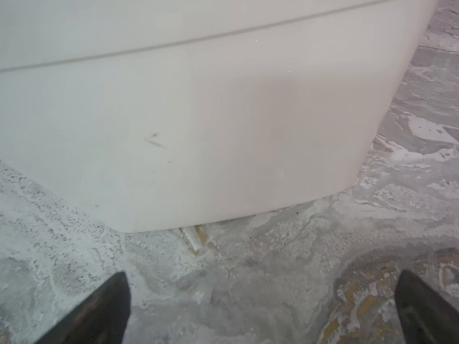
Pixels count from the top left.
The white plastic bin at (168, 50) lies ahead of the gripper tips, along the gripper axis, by 1.5 centimeters.
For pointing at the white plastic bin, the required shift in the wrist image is up.
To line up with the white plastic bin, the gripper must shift left.
